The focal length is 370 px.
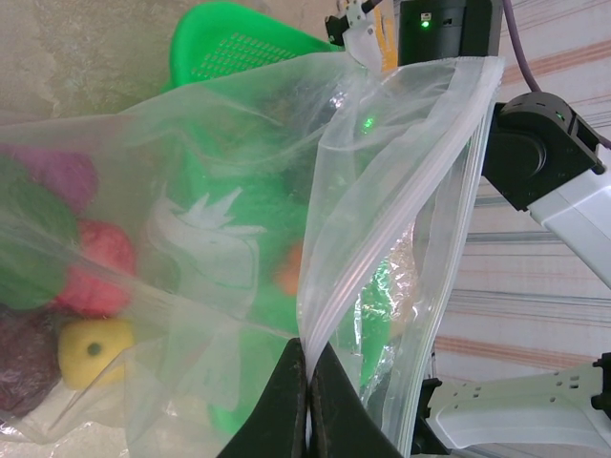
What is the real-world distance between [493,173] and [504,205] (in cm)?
49.4

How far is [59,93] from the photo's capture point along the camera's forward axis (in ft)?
0.943

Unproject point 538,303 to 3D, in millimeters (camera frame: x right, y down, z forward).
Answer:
(436, 142, 677)

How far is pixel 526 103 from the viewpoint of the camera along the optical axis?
0.264 m

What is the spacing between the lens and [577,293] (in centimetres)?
63.8

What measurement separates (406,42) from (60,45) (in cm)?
26.5

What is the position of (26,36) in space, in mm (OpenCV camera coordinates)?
(-204, -140, 272)

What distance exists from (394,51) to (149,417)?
710 millimetres

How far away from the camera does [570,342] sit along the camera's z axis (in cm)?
65.1

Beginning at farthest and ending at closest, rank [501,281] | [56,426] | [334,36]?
[501,281]
[334,36]
[56,426]

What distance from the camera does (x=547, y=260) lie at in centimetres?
66.2

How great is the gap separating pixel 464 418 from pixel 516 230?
0.398 m

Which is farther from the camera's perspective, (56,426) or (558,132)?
(56,426)

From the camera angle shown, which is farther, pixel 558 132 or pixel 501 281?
pixel 501 281

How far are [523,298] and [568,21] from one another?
1.582 feet

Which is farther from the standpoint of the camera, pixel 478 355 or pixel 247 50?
pixel 478 355

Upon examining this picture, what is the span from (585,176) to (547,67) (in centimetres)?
50.9

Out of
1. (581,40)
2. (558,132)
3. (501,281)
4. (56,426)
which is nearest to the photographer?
(558,132)

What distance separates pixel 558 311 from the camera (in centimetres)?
65.7

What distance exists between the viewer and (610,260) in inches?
10.27

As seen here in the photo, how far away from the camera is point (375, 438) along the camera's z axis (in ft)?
0.181

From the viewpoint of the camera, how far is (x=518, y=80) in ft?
2.180

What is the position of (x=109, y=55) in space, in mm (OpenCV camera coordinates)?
(-165, -147, 317)
